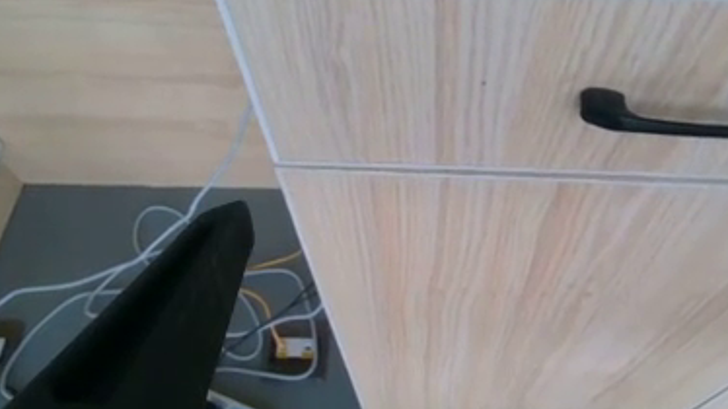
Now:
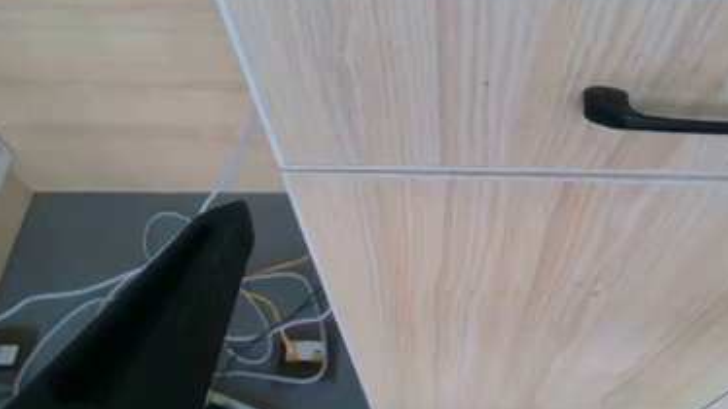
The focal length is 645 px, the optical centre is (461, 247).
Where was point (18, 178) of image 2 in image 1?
[7, 169]
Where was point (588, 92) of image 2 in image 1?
[585, 93]
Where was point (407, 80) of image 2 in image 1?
[404, 78]
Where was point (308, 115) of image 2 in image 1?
[304, 111]
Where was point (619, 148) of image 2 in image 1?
[615, 150]
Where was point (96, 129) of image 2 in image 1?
[87, 121]
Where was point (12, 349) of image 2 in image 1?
out of view
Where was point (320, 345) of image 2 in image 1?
[310, 342]
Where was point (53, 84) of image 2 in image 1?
[45, 75]
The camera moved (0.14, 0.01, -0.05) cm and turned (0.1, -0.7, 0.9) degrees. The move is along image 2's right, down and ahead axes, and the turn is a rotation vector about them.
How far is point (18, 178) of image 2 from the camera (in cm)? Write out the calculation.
Match in image 1: (7, 169)
Lens distortion: small
Corrected for the turn = (7, 169) rotated by (-0.1, 0.7, -0.9) degrees = (18, 178)
Disparity in x = 18 - 18 = 0 px, too small to triangulate
Depth by eye ≈ 112.3 cm
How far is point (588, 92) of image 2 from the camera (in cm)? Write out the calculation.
Match in image 1: (585, 93)
Lens distortion: small
Corrected for the turn = (585, 93) rotated by (-0.1, 0.7, -0.9) degrees = (591, 92)
Disparity in x = 591 - 588 = 3 px, too small to triangulate
Depth by eye ≈ 30.5 cm
